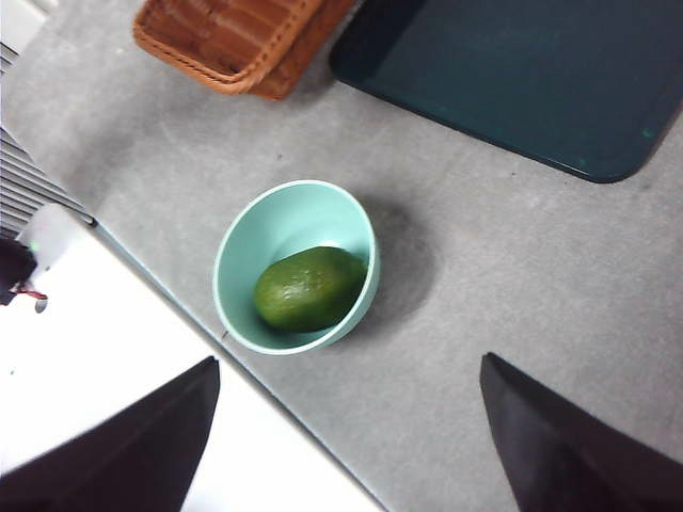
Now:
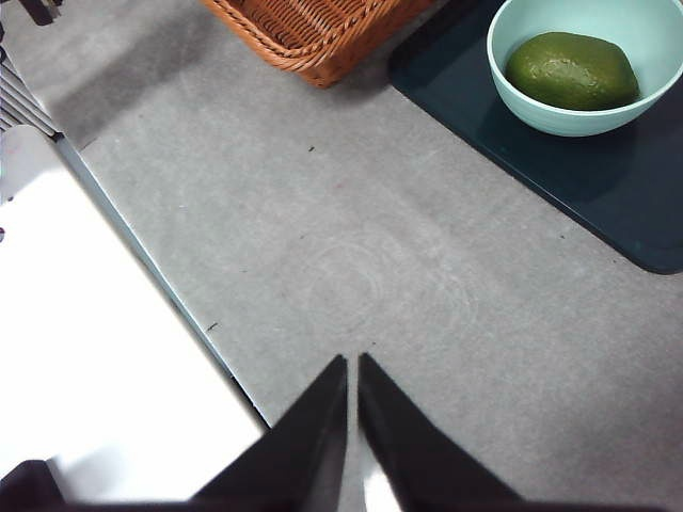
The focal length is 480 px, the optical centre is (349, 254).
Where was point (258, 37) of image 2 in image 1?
[206, 73]
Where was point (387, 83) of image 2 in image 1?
[333, 79]
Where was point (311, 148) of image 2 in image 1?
[279, 157]
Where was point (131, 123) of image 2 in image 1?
[129, 177]
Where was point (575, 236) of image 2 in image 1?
[525, 169]
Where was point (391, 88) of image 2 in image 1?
[337, 82]
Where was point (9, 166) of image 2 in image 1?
[41, 241]
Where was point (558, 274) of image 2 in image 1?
[515, 209]
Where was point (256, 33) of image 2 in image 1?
[204, 70]
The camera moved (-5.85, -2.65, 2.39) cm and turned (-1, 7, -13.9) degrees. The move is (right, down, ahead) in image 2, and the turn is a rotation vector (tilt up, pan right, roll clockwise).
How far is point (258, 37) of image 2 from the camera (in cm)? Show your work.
Match in image 1: (206, 73)
Lens distortion: small
With the camera's turn undone = (206, 73) rotated by (1, -7, 13.9) degrees = (191, 18)
Disparity in x = 191 - 258 = -67 px
Pixels from centre = 191 - 349 = -158 px
Depth = (focal length * move right - pixels from centre * move ahead) / disparity = (480 * (-5.85) - (-158) * 2.39) / (-67) = (-2808 - (-377.62)) / (-67) = -2430.38 / (-67) = 36.3 cm
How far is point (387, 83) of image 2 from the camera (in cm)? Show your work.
Match in image 1: (333, 79)
Lens distortion: small
With the camera's turn undone = (333, 79) rotated by (1, -7, 13.9) degrees = (318, 63)
Disparity in x = 318 - 387 = -69 px
Pixels from centre = 318 - 349 = -31 px
Depth = (focal length * move right - pixels from centre * move ahead) / disparity = (480 * (-5.85) - (-31) * 2.39) / (-69) = (-2808 - (-74.09)) / (-69) = -2733.91 / (-69) = 39.6 cm
